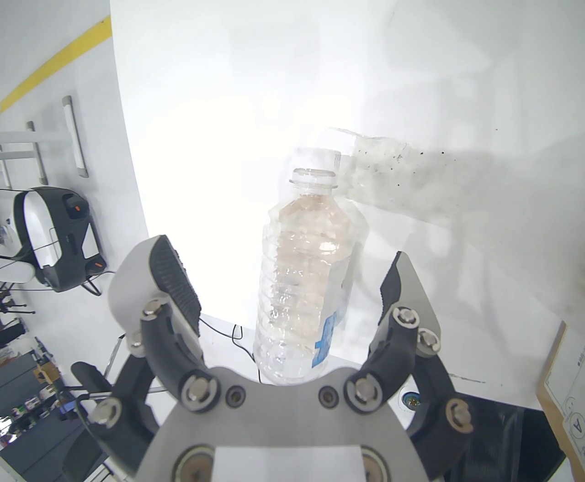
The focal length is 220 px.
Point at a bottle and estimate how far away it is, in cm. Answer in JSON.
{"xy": [307, 245], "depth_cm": 18.4}
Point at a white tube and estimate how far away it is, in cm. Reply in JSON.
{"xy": [67, 106], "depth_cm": 117.8}
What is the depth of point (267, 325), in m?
0.17
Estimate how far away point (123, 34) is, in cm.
20.1
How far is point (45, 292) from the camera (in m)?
2.26
